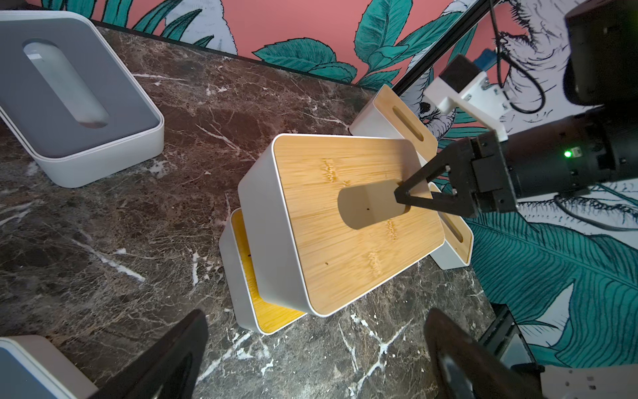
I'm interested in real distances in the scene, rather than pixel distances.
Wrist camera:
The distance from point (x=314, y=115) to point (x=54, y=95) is 16.5 inches.
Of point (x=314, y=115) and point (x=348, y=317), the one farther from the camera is point (x=314, y=115).
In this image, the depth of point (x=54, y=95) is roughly 9.5 inches.
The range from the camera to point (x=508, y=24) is 22.8 inches.
